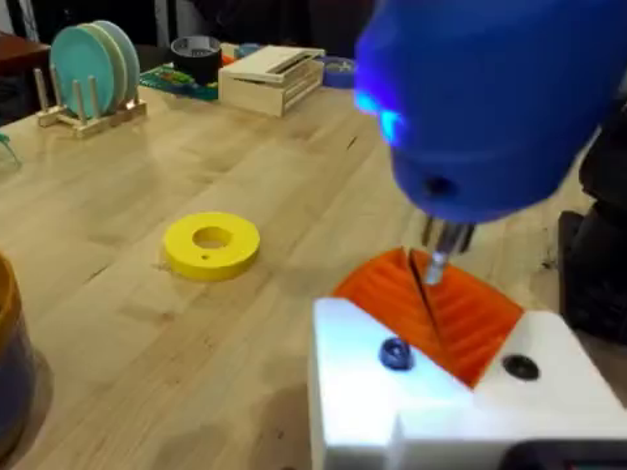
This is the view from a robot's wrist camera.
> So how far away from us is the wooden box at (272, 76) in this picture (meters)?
Approx. 0.716 m.
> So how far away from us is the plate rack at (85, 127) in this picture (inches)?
Approx. 24.2 in.
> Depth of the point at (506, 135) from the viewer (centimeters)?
Approx. 7.7 cm.
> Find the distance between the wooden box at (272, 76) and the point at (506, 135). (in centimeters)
Approx. 68.3 cm.
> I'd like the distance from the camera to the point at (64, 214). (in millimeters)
Approx. 474 mm.
